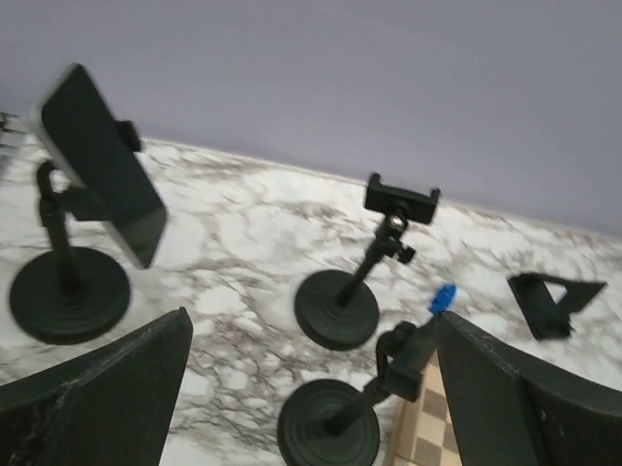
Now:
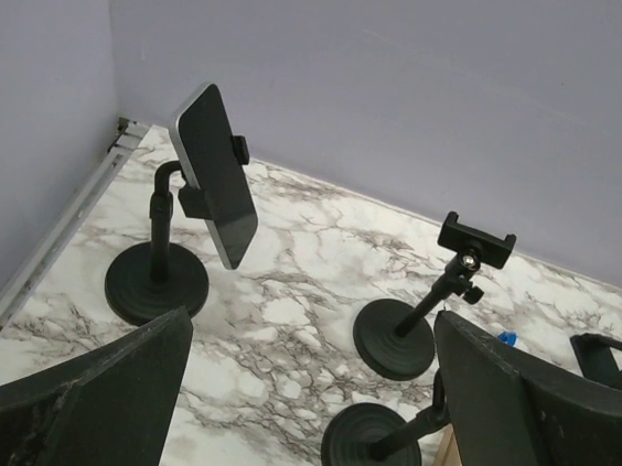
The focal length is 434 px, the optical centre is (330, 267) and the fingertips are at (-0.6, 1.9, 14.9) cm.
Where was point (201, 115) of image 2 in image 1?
[69, 103]
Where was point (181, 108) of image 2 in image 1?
[44, 98]
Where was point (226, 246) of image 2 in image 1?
[133, 245]
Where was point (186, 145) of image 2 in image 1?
[57, 140]
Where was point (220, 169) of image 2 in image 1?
[106, 161]
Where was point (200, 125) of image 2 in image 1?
[70, 114]
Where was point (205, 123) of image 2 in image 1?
[76, 111]
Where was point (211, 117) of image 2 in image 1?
[82, 104]
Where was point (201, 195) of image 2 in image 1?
[88, 194]
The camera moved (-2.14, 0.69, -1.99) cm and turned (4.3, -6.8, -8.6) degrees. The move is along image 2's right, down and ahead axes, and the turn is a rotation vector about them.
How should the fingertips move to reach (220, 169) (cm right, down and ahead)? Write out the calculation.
Match in image 1: (106, 161)
Lens distortion: small
Without the rotation = (106, 161) rotated by (-4.3, 6.8, 8.6) degrees = (185, 173)
Parallax in x = 185 - 220 = -35 px
Pixels from centre = 185 - 330 = -145 px
Depth = (focal length * move right - pixels from centre * move ahead) / parallax = (434 * (-2.14) - (-145) * (-1.99)) / (-35) = (-928.76 - 288.55) / (-35) = -1217.31 / (-35) = 34.8 cm
Right of the camera = (x - centre x) * depth / focal length = (220 - 330) * 34.8 / 434 = -8.8 cm
Down from the camera = (y - centre y) * depth / focal length = (169 - 267) * 34.8 / 434 = -7.9 cm
From the fingertips = (right, down, depth) - fingertips = (-8.8, -7.9, 34.8) - (-0.6, 1.9, 14.9) = (-8.2, -9.8, 19.9) cm
Between the fingers? no
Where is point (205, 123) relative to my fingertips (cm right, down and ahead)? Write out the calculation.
Match in image 1: (76, 111)
Lens distortion: small
Without the rotation = (76, 111) rotated by (-4.3, 6.8, 8.6) degrees = (167, 125)
Parallax in x = 167 - 205 = -38 px
Pixels from centre = 167 - 330 = -163 px
Depth = (focal length * move right - pixels from centre * move ahead) / parallax = (434 * (-2.14) - (-163) * (-1.99)) / (-38) = (-928.76 - 324.37) / (-38) = -1253.13 / (-38) = 33.0 cm
Right of the camera ≈ -9.6 cm
Down from the camera ≈ -11.0 cm
From the fingertips = (right, down, depth) - fingertips = (-9.6, -11.0, 33.0) - (-0.6, 1.9, 14.9) = (-9.0, -12.9, 18.1) cm
Between the fingers? no
